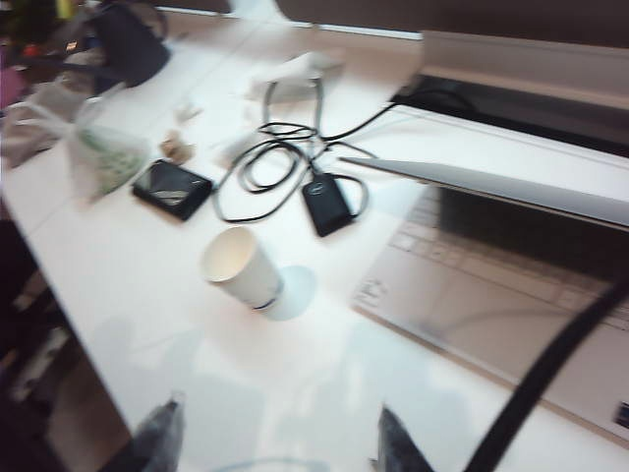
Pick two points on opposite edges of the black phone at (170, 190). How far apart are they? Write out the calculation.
Actual size ≈ 8.0 cm
Endpoints: (161, 208), (182, 169)
Size in the image = √((182 - 161)² + (208 - 169)²) = 44 px
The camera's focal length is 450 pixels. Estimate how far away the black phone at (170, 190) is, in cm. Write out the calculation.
Distance from the camera = focal length × actual size / size in the image = 450 × 8.0 / 44 = 81.8 cm
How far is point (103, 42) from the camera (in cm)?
111.1
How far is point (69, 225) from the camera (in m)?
0.871
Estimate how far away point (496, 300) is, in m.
0.434
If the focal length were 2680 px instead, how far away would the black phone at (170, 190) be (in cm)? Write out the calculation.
Distance from the camera = focal length × actual size / size in the image = 2680 × 8.0 / 44 = 487.3 cm
